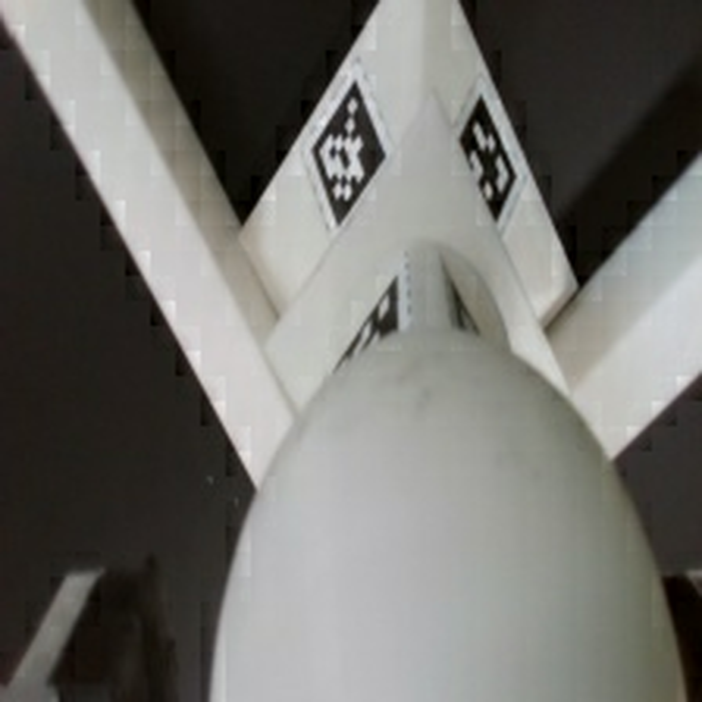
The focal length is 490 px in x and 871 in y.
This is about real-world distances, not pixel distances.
<question>Let me check the distance from the spot at pixel (48, 418) to the spot at pixel (459, 199).</question>
<answer>around 18.0 cm</answer>
<question>How far apart, point to point, are the spot at pixel (684, 236) and the spot at pixel (537, 145)?</question>
<answer>around 4.8 cm</answer>
<question>How much distance separates the camera from the spot at pixel (678, 239)?</question>
<answer>around 15.4 cm</answer>
<question>The spot at pixel (61, 308) or the spot at pixel (380, 86): which one is farther away from the camera?</question>
<answer>the spot at pixel (61, 308)</answer>
<question>Tell me how far it is between the spot at pixel (380, 86) and the spot at pixel (678, 239).</question>
<answer>around 9.7 cm</answer>
